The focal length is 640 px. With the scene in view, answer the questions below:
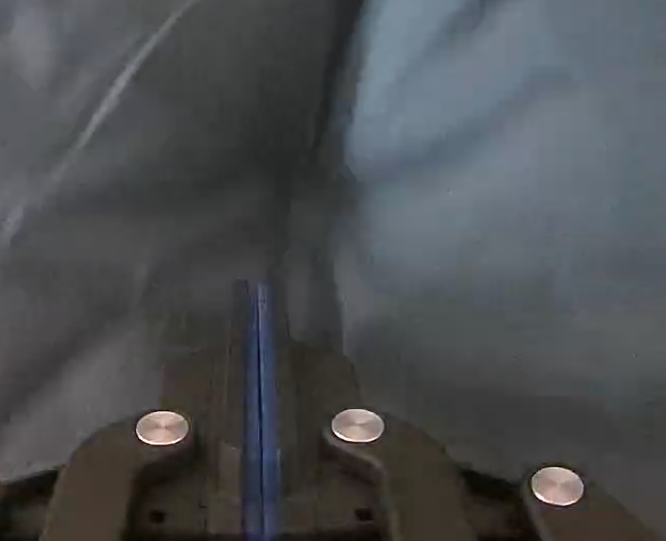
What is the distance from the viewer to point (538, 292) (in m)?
0.13

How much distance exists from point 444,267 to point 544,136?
36mm

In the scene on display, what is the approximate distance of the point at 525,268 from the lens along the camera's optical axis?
0.439 feet

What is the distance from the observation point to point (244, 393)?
91 millimetres

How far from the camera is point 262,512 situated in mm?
74

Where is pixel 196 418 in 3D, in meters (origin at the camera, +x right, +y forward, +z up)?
(-0.018, 0.086, -0.021)

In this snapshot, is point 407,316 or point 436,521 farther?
point 407,316

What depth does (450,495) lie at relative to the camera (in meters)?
0.07

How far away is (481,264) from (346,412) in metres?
0.06

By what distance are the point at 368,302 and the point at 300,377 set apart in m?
0.05

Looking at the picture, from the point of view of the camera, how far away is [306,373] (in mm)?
96

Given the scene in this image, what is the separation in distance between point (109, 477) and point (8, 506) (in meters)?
0.01

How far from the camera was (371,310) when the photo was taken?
14.6 centimetres

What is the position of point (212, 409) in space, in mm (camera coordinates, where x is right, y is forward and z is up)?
(-16, 88, -20)

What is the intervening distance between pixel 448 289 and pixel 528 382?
27 millimetres

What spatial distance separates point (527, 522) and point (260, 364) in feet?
0.15

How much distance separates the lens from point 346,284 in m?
0.15

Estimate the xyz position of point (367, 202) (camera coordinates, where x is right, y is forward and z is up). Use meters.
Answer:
(0.008, 0.152, 0.016)

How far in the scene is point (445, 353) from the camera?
138mm

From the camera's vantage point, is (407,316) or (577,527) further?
(407,316)
